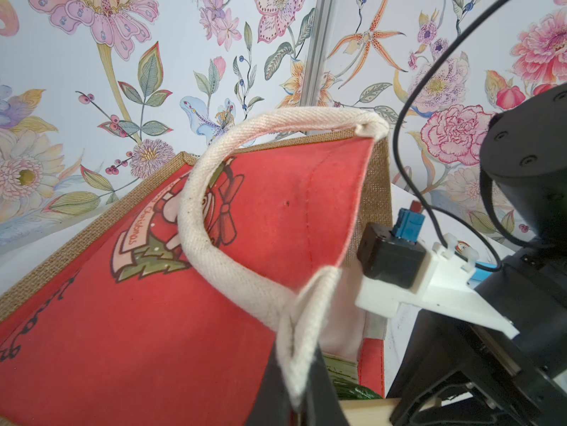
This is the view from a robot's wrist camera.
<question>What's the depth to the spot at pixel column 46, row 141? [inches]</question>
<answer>15in</answer>
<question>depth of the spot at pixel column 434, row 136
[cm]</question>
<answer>55cm</answer>
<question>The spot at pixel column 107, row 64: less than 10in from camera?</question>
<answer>No</answer>
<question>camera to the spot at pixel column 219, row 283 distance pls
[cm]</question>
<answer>12cm</answer>
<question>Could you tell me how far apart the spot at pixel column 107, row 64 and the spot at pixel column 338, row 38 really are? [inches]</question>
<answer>21in</answer>
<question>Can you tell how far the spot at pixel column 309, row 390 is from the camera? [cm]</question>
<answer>7cm</answer>
